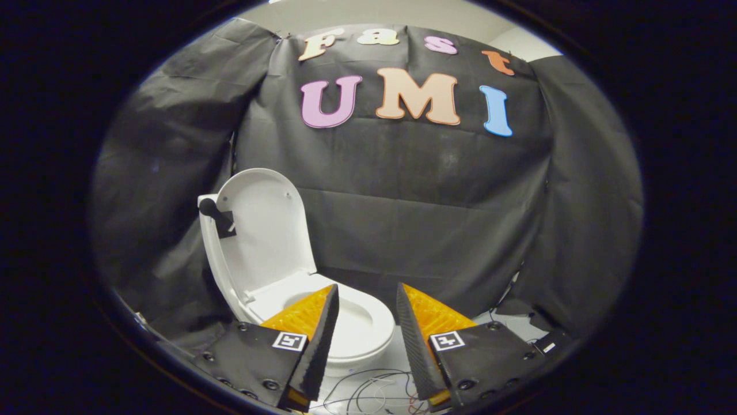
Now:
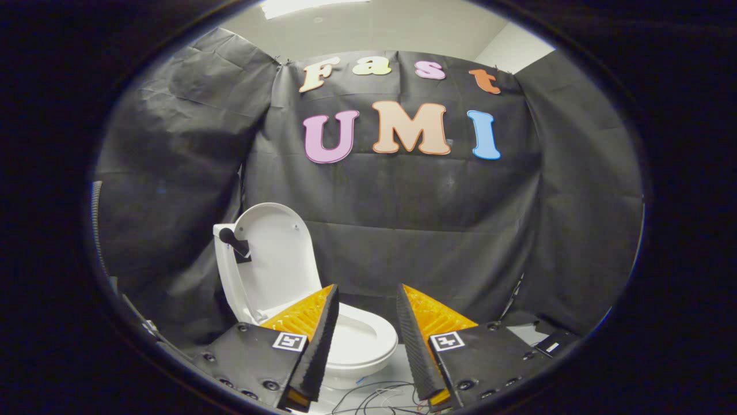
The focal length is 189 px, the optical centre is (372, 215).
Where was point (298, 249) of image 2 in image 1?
[289, 220]
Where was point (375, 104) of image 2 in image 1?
[380, 70]
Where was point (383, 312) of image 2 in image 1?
[379, 292]
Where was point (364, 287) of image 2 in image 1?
[360, 262]
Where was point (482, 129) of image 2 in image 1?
[494, 105]
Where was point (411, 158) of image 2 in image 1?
[418, 126]
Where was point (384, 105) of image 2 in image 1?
[391, 71]
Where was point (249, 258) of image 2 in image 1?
[233, 232]
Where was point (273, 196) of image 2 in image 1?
[265, 163]
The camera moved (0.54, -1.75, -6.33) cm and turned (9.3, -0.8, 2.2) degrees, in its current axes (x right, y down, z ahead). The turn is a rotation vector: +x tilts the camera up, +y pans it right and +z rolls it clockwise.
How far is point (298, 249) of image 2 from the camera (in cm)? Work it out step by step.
Match in image 1: (289, 220)
Lens distortion: too large to triangulate
Estimated depth: about 65.6 cm
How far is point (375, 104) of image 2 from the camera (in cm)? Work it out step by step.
Match in image 1: (380, 70)
Lens distortion: too large to triangulate
Estimated depth: about 73.4 cm
